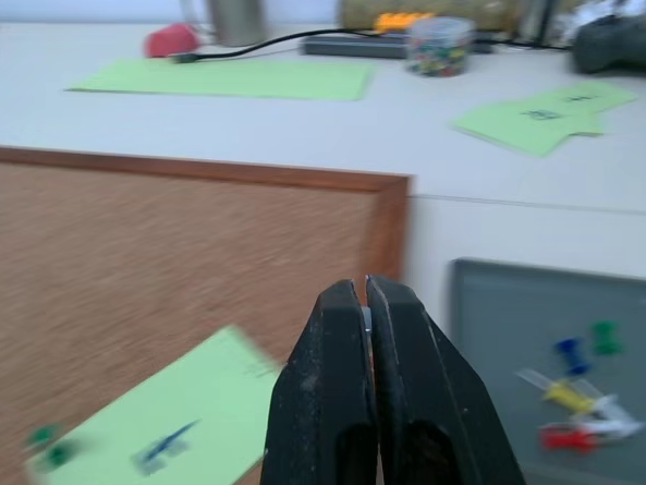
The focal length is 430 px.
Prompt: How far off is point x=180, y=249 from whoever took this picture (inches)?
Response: roughly 8 in

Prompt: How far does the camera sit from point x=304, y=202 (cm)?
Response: roughly 23 cm

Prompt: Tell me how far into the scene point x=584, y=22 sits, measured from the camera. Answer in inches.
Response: roughly 19 in

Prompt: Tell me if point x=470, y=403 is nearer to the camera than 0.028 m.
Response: nope

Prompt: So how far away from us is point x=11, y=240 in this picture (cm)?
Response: roughly 22 cm

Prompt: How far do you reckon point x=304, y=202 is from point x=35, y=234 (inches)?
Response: roughly 6 in

